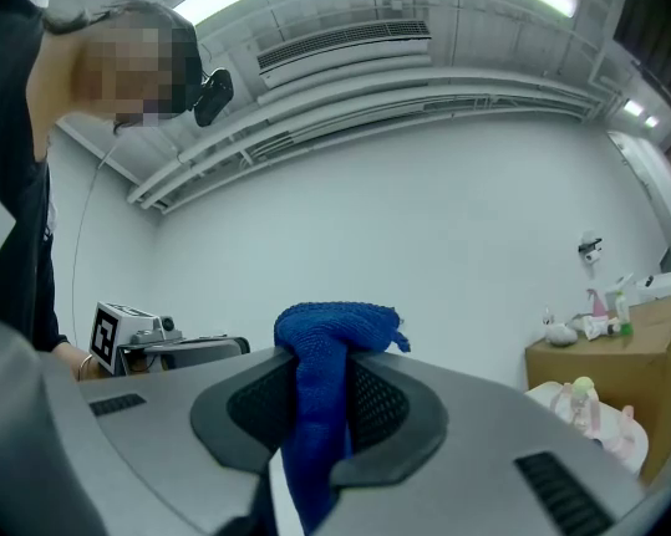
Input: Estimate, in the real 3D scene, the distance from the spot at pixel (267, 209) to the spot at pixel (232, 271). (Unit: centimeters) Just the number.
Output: 58
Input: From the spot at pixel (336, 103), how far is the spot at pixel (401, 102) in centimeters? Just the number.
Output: 58
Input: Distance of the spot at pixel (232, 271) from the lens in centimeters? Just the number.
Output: 135
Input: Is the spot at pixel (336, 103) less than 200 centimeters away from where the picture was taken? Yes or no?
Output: yes
